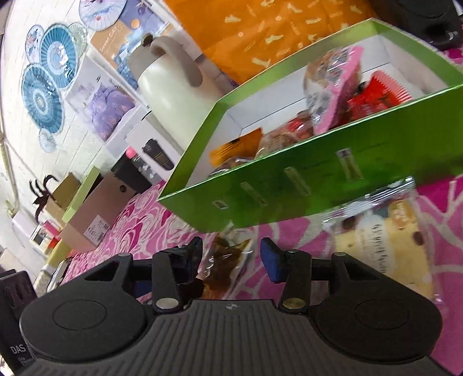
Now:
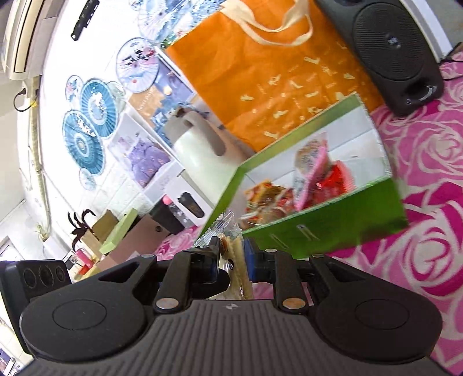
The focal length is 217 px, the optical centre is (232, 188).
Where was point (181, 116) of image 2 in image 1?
[149, 44]
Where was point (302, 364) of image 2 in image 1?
on the gripper
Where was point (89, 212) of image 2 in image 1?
[51, 177]
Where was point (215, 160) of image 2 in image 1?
[189, 94]
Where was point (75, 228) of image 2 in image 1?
[37, 197]
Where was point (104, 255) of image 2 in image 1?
[66, 223]
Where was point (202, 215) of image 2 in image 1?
[172, 166]
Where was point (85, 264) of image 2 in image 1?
[54, 236]
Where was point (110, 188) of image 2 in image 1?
[70, 147]
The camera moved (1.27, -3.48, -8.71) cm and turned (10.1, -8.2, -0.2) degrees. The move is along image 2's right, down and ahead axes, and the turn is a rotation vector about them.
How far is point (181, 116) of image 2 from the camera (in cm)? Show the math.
Match in image 1: (149, 44)
Lens distortion: too large to triangulate
Depth ≈ 42.7 cm
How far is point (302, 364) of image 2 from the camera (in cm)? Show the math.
Match in image 1: it moves with the camera, so can't triangulate
Depth ≈ 3.4 cm
